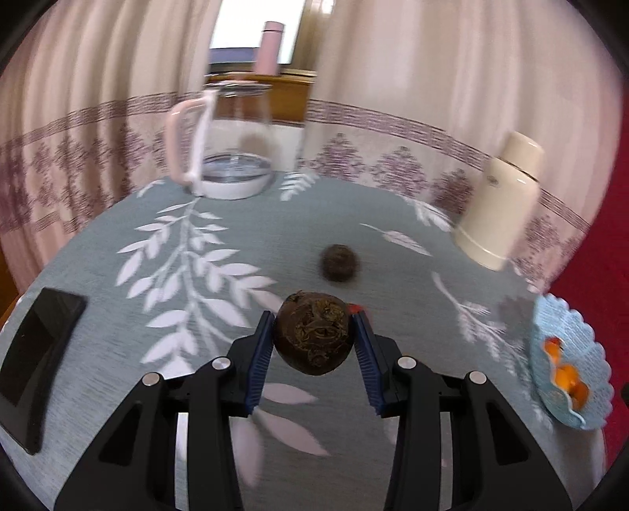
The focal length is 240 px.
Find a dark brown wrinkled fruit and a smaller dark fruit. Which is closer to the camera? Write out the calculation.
Dark brown wrinkled fruit: pixel (313, 338), depth ~ 10.3 cm
Smaller dark fruit: pixel (339, 262), depth ~ 24.8 cm
Comparison: 10.3 < 24.8
Closer: dark brown wrinkled fruit
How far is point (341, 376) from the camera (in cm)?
16.7
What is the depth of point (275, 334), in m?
0.111
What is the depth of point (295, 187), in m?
0.430
